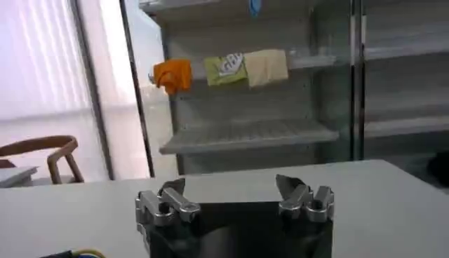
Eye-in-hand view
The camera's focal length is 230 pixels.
Prompt: I need the width of the cloth at pixel column 265, row 62. [mm] Roughly is fine.
Response: 188

